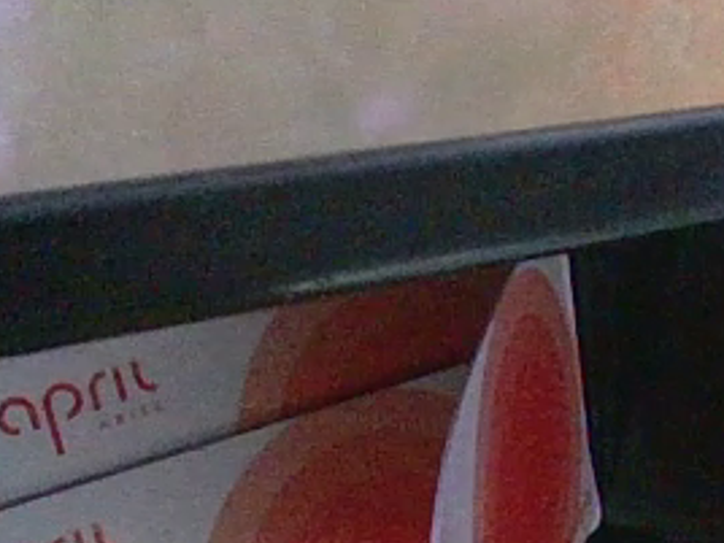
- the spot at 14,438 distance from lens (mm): 131
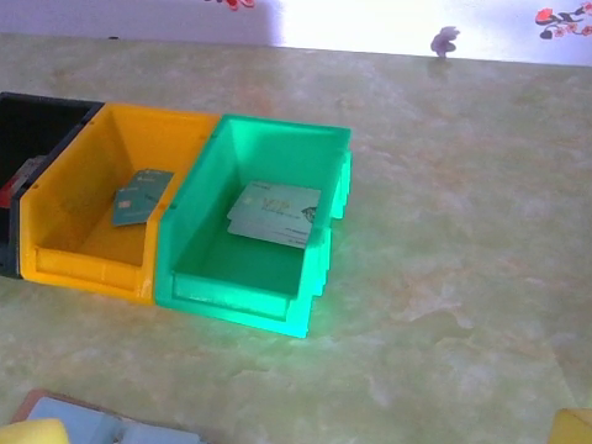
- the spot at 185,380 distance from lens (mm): 353
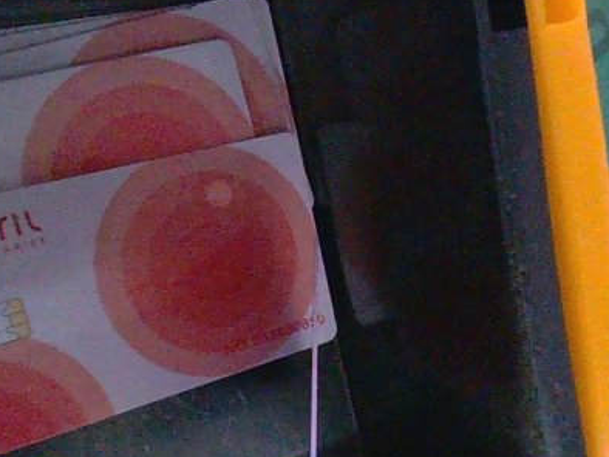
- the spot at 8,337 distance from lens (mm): 127
